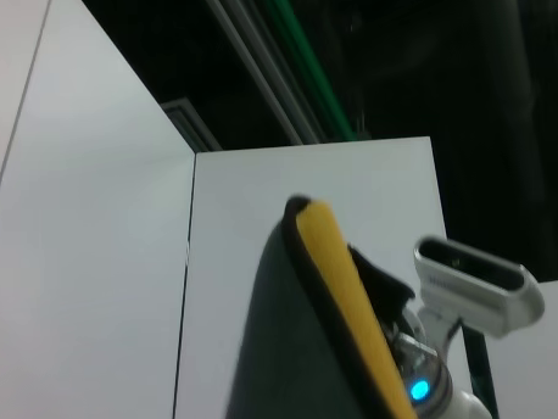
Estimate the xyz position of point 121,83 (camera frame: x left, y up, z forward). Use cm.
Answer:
(21.2, 17.0, 100.0)

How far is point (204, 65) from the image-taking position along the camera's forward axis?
8.317ft

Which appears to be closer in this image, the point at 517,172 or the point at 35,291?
the point at 35,291

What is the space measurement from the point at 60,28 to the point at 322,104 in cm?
181.8

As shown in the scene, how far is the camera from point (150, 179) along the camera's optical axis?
3.353ft

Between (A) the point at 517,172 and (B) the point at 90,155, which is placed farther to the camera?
(A) the point at 517,172

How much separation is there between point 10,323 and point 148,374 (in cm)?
25.1

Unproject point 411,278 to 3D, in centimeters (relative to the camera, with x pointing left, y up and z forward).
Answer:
(-17.9, -9.3, 100.5)

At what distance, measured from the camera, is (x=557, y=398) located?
4.459 ft

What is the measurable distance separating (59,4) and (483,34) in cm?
213.7

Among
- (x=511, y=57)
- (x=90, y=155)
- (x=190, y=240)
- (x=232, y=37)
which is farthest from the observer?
(x=511, y=57)

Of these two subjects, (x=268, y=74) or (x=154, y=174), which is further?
(x=268, y=74)

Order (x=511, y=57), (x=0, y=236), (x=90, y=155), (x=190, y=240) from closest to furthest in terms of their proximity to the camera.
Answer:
(x=0, y=236) → (x=90, y=155) → (x=190, y=240) → (x=511, y=57)

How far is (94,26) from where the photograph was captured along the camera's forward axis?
3.149ft

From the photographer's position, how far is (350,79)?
285.8cm

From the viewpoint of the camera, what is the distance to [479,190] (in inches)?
140.67

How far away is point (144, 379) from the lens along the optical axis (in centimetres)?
90.3

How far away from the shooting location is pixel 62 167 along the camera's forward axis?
2.716 ft

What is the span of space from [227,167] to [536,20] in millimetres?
2124

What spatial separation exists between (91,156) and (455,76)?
2.292 meters

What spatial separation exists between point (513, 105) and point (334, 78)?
2.681 ft

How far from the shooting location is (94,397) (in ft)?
2.623

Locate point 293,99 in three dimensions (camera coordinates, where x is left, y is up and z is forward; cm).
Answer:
(-4.8, 37.7, 252.0)
